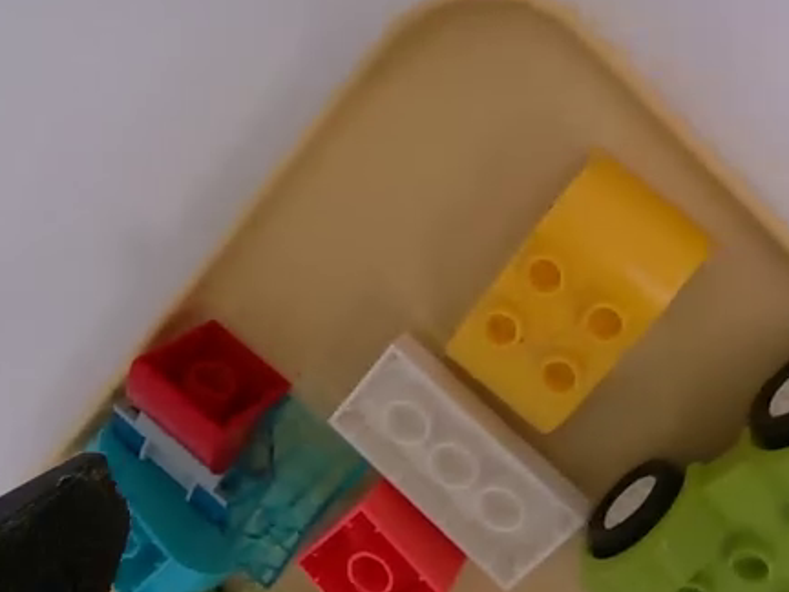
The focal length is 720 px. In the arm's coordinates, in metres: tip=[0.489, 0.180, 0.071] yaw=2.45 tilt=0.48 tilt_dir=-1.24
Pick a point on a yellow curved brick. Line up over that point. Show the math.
Yellow curved brick: at (581, 291)
Spot straight below the gripper: (584, 341)
Error right in the image ≈ -0.001 m
Error up in the image ≈ 0.011 m
Image right, in the arm's axes = (cos(yaw), sin(yaw)) = (cos(2.45), sin(2.45)) = (-0.770, 0.638)
Image up, in the arm's axes = (-sin(yaw), cos(yaw)) = (-0.638, -0.770)
Move = error right × image right + error up × image up = -0.001 × (-0.770, 0.638) + 0.011 × (-0.638, -0.770) = (-0.006, -0.009) m
New position = tip + move = (0.489, 0.180) + (-0.006, -0.009) = (0.483, 0.171) m
Distance to move = √((-0.006)² + (-0.009)²) = 0.011 m
Lined up to begin with (within 0.02 m)? 0.011 < 0.02, so yes
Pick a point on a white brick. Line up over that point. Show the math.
White brick: at (459, 459)
Spot straight below the gripper: (584, 341)
Error right in the image ≈ -0.033 m
Error up in the image ≈ -0.039 m
Image right, in the arm's axes = (cos(yaw), sin(yaw)) = (cos(2.45), sin(2.45)) = (-0.770, 0.638)
Image up, in the arm's axes = (-sin(yaw), cos(yaw)) = (-0.638, -0.770)
Move = error right × image right + error up × image up = -0.033 × (-0.770, 0.638) + (-0.039) × (-0.638, -0.770) = (0.050, 0.009) m
New position = tip + move = (0.489, 0.180) + (0.050, 0.009) = (0.539, 0.189) m
Distance to move = √(0.050² + 0.009²) = 0.051 m
Lined up to begin with (within 0.02 m)? 0.051 ≥ 0.02, so no
